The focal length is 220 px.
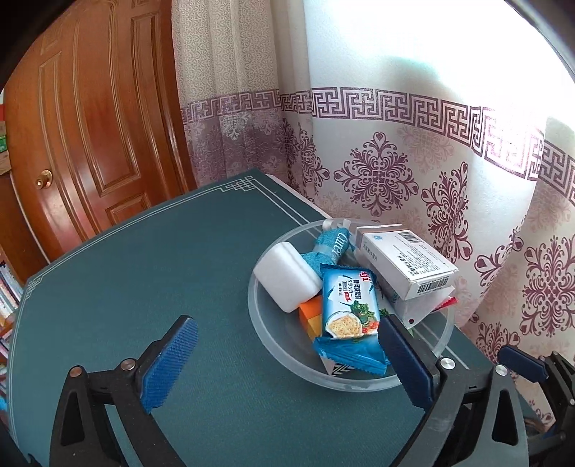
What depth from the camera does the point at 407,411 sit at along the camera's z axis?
0.464 ft

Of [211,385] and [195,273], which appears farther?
[195,273]

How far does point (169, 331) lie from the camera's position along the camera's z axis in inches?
3.47

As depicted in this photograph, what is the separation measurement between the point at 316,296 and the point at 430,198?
218 millimetres

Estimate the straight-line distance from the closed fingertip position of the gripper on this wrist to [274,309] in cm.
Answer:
9.6

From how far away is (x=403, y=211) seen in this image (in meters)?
0.326

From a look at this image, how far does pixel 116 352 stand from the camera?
0.192m

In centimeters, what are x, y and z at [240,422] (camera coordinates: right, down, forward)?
(-4.3, 15.0, 14.9)

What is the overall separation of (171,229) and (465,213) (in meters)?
0.447

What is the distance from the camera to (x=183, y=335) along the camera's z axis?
0.093 m

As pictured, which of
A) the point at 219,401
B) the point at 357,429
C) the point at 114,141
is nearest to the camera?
the point at 357,429

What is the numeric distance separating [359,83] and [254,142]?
31.7 cm

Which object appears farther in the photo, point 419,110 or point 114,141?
point 114,141

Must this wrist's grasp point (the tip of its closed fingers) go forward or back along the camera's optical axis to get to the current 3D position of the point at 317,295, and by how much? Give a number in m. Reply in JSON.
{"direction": "forward", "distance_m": 0.077}

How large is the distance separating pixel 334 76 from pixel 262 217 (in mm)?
260

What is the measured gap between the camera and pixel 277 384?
6.98 inches

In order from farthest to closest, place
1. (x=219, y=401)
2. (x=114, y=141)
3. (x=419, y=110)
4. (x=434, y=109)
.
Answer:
(x=114, y=141)
(x=419, y=110)
(x=434, y=109)
(x=219, y=401)

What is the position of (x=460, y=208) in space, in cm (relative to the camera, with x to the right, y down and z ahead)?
(18.5, -4.8, 18.3)

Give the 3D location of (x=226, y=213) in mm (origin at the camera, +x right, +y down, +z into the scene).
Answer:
(-116, -73, 398)

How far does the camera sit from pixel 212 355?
0.659 ft

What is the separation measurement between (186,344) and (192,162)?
545 millimetres

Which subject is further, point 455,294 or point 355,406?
point 455,294

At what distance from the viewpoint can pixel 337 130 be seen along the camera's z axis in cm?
28.5

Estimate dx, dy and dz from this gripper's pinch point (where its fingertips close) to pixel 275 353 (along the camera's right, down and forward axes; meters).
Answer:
(-0.011, 0.049, 0.040)

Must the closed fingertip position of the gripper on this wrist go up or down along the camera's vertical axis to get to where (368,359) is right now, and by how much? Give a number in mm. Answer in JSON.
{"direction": "down", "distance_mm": 42}

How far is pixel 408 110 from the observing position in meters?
0.230

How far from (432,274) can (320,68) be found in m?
0.302
